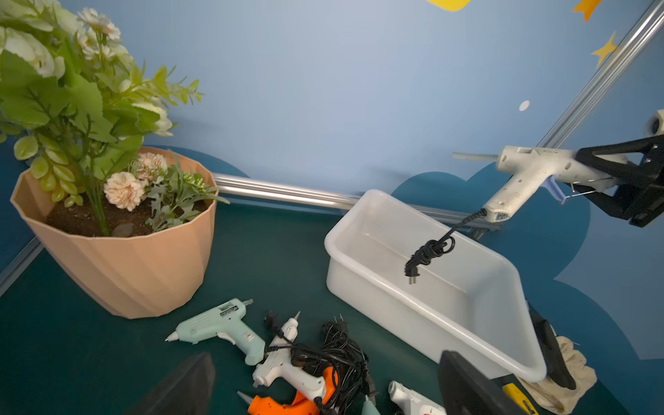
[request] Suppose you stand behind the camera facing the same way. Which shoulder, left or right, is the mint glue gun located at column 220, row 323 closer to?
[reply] left
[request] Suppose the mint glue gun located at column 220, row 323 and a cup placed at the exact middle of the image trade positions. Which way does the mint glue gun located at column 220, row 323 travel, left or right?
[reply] right
